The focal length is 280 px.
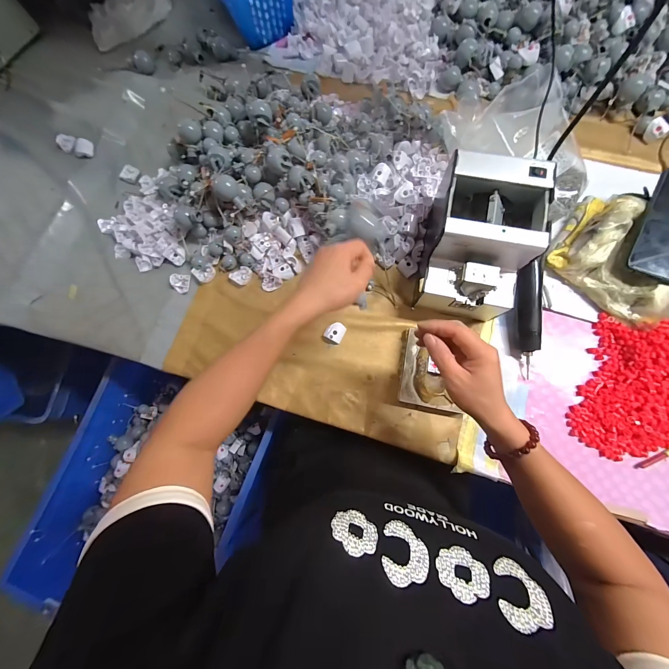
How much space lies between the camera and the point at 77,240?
21.34 inches

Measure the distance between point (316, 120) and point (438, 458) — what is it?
1.990 feet

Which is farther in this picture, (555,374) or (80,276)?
(80,276)

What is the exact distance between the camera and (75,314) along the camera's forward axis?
52.6 cm

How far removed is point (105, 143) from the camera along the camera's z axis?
60.0 centimetres

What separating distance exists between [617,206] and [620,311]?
165 millimetres

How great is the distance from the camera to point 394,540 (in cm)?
20.4

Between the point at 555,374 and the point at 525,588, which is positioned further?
the point at 555,374

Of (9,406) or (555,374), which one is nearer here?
(555,374)

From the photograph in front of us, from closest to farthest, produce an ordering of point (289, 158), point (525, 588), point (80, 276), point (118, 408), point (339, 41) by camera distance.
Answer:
point (525, 588) → point (289, 158) → point (80, 276) → point (339, 41) → point (118, 408)

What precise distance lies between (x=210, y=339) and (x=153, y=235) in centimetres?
22.2

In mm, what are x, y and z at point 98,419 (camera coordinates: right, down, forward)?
(-552, 198, 664)

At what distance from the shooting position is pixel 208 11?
2.375 ft

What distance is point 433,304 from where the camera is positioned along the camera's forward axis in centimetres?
44.5

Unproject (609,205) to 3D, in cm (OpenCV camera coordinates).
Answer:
(45.7, -21.5, 47.1)

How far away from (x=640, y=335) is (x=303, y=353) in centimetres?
53.0

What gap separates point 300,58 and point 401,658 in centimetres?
94.7

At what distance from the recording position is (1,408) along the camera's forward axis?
0.91 m

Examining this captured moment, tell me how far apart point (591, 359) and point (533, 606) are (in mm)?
418

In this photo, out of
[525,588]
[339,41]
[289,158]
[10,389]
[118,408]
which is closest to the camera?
[525,588]

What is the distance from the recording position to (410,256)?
0.48 meters

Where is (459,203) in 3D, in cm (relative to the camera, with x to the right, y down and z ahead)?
(19.4, -20.3, 44.0)

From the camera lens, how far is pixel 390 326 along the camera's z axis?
47.6 cm
